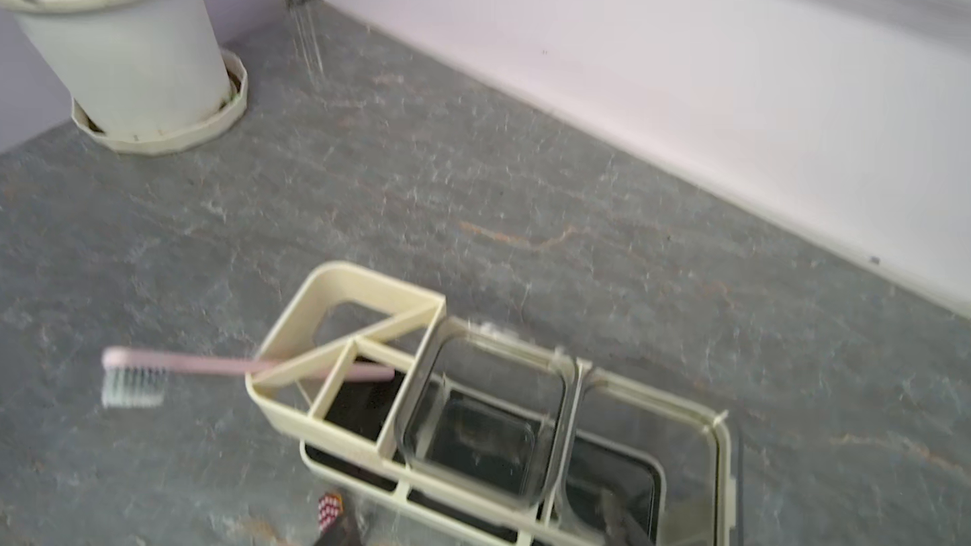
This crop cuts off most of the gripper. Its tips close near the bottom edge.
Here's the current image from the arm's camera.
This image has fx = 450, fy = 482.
The pink brush — how far ahead of the fingertips along the approach axis?
Answer:
approximately 6.8 cm
Give me the side offset to the pink brush, measured from the fingertips.
Answer:
12.3 cm left
